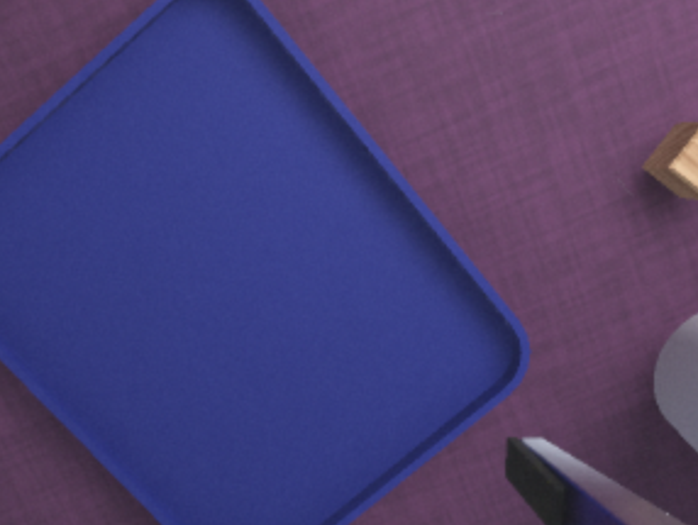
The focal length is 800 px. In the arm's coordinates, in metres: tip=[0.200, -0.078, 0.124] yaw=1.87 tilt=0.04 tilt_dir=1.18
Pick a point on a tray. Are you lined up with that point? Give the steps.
Tray: at (223, 284)
Spot straight below the gripper: (232, 294)
Offset right in the picture ≈ -0.004 m
Offset up in the picture ≈ 0.004 m
Picture right, in the arm's axes = (cos(yaw), sin(yaw)) = (cos(1.87), sin(1.87)) = (-0.295, 0.956)
Picture up, in the arm's axes = (-sin(yaw), cos(yaw)) = (-0.956, -0.295)
Move = offset right × picture right + offset up × picture up = -0.004 × (-0.295, 0.956) + 0.004 × (-0.956, -0.295) = (-0.003, -0.005) m
New position = tip + move = (0.200, -0.078) + (-0.003, -0.005) = (0.197, -0.083) m
Distance to move = √((-0.003)² + (-0.005)²) = 0.006 m
Lined up (within 0.02 m)? 0.006 < 0.02, so yes
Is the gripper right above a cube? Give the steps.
Cube: at (694, 159)
Spot straight below the gripper: (232, 294)
Offset right in the picture ≈ 0.169 m
Offset up in the picture ≈ 0.049 m
Picture right, in the arm's axes = (cos(yaw), sin(yaw)) = (cos(1.87), sin(1.87)) = (-0.295, 0.956)
Picture up, in the arm's axes = (-sin(yaw), cos(yaw)) = (-0.956, -0.295)
Move = offset right × picture right + offset up × picture up = 0.169 × (-0.295, 0.956) + 0.049 × (-0.956, -0.295) = (-0.097, 0.147) m
New position = tip + move = (0.200, -0.078) + (-0.097, 0.147) = (0.103, 0.069) m
Distance to move = √((-0.097)² + 0.147²) = 0.176 m
Lined up (within 0.02 m)? 0.176 ≥ 0.02, so no
